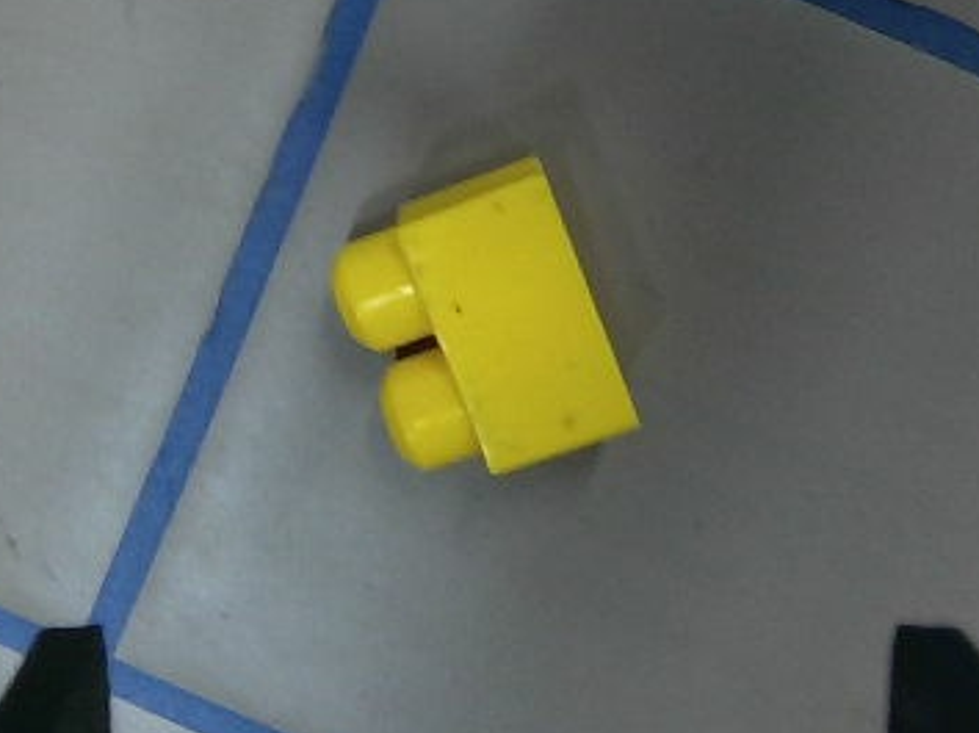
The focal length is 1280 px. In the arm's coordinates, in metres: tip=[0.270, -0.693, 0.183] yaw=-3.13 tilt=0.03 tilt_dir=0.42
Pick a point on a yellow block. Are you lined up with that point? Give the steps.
Yellow block: at (515, 380)
Spot straight below the gripper: (483, 360)
Offset right in the picture ≈ 0.007 m
Offset up in the picture ≈ -0.004 m
Picture right, in the arm's axes = (cos(yaw), sin(yaw)) = (cos(-3.13), sin(-3.13)) = (-1.000, -0.012)
Picture up, in the arm's axes = (-sin(yaw), cos(yaw)) = (0.012, -1.000)
Move = offset right × picture right + offset up × picture up = 0.007 × (-1.000, -0.012) + (-0.004) × (0.012, -1.000) = (-0.007, 0.004) m
Target = tip + move = (0.270, -0.693) + (-0.007, 0.004) = (0.263, -0.689) m
Length of the move = √((-0.007)² + 0.004²) = 0.008 m
Lined up (within 0.02 m)? 0.008 < 0.02, so yes
